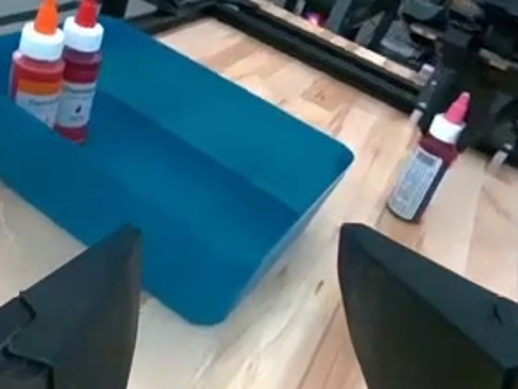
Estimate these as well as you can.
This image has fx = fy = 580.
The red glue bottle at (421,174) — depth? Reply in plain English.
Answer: I'd estimate 48.8 centimetres.
